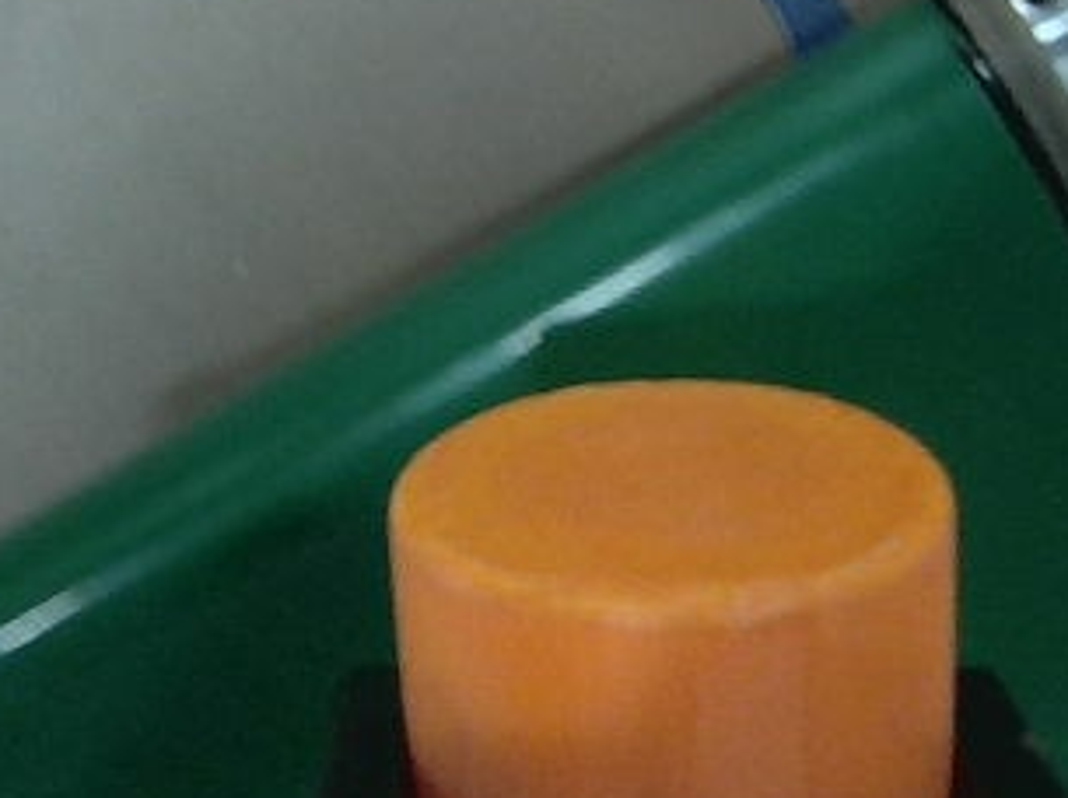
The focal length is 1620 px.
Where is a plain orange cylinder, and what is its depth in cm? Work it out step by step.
Position in the image: (681, 589)
Endpoints: (404, 696), (950, 696)
Size in pixels = 950 - 404 = 546 px
Actual size ≈ 4.4 cm
Depth = focal length · actual size / size in pixels = 1620 · 4.4 / 546 = 13.1 cm
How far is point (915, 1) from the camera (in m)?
0.18
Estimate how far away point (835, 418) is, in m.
0.15
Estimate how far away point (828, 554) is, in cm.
12.5
